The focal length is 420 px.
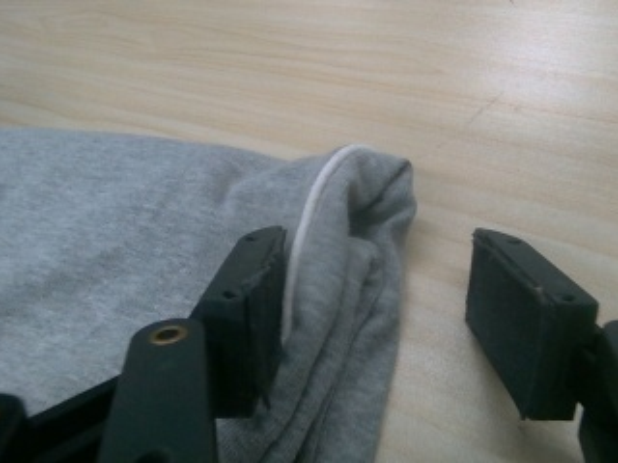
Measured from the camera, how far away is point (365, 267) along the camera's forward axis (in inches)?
3.77

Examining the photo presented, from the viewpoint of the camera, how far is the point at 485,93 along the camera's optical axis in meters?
0.147

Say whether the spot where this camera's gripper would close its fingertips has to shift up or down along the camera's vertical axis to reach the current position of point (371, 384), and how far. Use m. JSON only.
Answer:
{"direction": "down", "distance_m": 0.028}

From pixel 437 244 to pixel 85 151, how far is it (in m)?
0.138

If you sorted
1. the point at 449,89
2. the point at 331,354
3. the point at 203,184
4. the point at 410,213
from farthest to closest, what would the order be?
the point at 449,89
the point at 203,184
the point at 410,213
the point at 331,354

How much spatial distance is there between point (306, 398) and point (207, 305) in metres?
0.031

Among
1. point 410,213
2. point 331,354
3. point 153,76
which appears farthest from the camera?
point 153,76

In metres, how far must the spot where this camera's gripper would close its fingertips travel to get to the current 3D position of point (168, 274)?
0.055

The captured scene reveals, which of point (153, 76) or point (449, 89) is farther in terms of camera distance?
point (153, 76)

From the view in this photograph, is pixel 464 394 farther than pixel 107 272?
No

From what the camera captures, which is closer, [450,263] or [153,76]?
[450,263]

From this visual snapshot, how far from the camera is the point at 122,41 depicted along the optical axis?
0.235m

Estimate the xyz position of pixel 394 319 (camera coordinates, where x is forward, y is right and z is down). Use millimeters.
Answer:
(100, 21, 21)

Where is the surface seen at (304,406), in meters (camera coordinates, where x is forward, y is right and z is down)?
(0.084, -0.001, 0.035)

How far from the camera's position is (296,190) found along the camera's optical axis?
107 millimetres

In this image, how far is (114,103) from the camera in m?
0.206

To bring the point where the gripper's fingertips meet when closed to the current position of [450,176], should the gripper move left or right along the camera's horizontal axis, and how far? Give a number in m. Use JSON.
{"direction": "right", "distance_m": 0.029}

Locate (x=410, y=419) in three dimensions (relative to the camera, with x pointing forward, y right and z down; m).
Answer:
(0.101, 0.025, 0.046)

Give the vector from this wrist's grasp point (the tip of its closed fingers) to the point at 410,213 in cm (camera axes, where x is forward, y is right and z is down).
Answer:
(-0.1, 1.0, -1.1)

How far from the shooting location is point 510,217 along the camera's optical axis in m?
0.120

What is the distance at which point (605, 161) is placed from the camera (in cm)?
12.0

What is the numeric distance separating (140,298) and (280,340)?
0.158ft

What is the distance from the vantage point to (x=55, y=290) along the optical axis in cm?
12.3

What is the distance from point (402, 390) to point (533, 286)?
0.164 ft

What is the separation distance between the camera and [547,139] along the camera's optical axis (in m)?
0.130

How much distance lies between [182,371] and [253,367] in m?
0.016
